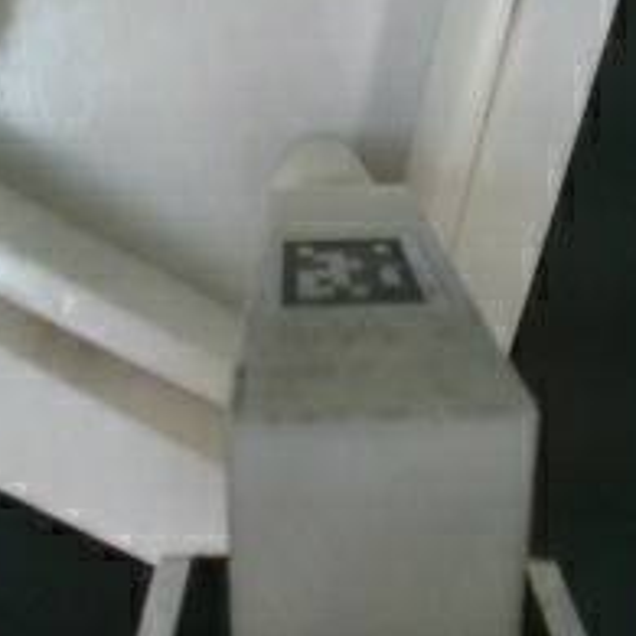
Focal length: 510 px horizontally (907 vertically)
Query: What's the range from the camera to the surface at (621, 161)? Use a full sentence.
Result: The camera sees the surface at (621, 161) at a depth of 15.2 cm.
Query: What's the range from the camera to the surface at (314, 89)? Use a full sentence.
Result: The camera sees the surface at (314, 89) at a depth of 13.7 cm.
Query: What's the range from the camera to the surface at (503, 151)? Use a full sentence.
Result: The camera sees the surface at (503, 151) at a depth of 11.9 cm.
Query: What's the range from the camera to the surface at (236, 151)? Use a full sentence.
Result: The camera sees the surface at (236, 151) at a depth of 13.7 cm.
